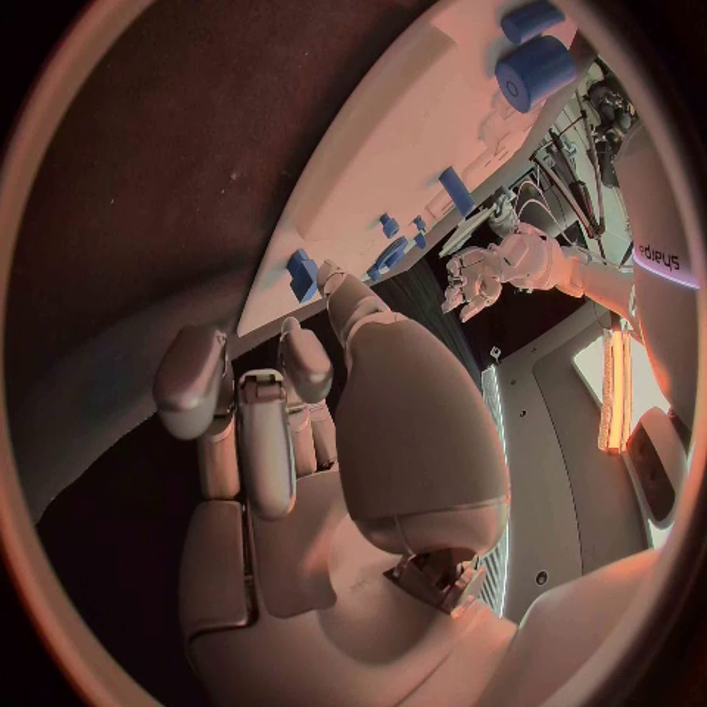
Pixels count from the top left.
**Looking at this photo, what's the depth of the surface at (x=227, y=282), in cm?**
That's 11.0 centimetres.

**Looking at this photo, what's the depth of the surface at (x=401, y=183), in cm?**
That's 11.3 centimetres.

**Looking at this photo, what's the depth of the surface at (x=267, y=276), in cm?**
That's 12.9 centimetres.

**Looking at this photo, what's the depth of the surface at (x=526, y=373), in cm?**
That's 181.0 centimetres.

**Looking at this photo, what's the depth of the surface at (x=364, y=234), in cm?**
That's 15.0 centimetres.

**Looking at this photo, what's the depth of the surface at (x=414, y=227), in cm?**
That's 28.4 centimetres.

